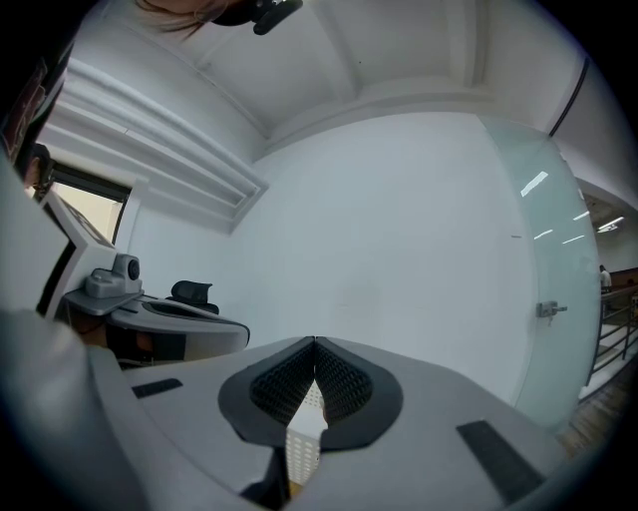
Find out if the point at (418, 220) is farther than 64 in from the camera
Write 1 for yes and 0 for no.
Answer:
0
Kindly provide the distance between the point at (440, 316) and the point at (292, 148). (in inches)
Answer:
72.6 in
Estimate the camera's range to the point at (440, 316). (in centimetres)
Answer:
63.8 cm
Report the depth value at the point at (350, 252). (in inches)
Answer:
36.1 in
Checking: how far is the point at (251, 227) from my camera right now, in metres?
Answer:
1.368 m
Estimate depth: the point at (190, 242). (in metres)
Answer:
1.147 m
